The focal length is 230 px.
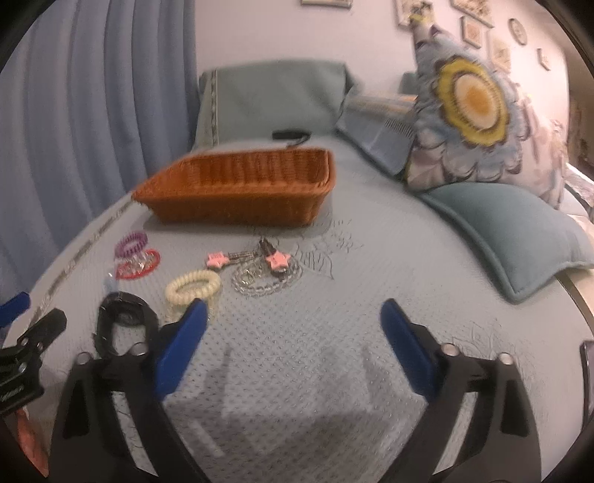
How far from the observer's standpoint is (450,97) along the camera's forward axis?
0.269 m

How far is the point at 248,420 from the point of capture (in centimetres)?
10.7

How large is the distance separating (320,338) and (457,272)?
0.618 feet

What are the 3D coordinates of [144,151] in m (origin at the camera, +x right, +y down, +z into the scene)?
(-0.592, -0.351, 0.698)

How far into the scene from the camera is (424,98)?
1.012 ft

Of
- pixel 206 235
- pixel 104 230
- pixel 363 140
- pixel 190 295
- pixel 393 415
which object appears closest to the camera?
pixel 393 415

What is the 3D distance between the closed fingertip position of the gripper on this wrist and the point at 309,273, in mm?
89

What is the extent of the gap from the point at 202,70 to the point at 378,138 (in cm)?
115.3

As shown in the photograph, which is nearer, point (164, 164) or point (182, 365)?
point (182, 365)

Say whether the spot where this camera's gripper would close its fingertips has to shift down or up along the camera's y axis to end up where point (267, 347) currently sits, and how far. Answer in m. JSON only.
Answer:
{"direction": "down", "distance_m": 0.041}

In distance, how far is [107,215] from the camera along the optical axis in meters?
0.390

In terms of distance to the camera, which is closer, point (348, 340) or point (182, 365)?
point (182, 365)

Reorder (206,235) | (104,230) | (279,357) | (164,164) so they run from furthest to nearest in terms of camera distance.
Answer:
(164,164) → (104,230) → (206,235) → (279,357)

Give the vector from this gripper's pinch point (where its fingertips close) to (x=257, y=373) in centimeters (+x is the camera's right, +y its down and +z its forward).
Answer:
(-2.8, 5.3, 0.6)

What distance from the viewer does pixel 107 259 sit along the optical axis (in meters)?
0.244

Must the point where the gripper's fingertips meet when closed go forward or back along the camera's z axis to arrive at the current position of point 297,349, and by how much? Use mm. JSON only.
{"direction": "forward", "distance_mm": 22}

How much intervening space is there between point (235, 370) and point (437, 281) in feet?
0.695

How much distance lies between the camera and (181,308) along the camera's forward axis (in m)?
0.175

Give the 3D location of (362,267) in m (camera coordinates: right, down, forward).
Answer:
(0.067, 0.027, 0.224)

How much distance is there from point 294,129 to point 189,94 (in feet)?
2.140

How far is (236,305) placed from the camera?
186 millimetres

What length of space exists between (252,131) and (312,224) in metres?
0.949

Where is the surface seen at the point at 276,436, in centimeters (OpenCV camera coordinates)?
(-1.1, 11.6, 9.8)

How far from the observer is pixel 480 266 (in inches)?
9.01

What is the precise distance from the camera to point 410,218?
0.321m

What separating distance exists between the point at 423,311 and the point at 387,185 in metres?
0.327

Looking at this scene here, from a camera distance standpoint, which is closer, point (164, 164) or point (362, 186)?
point (362, 186)
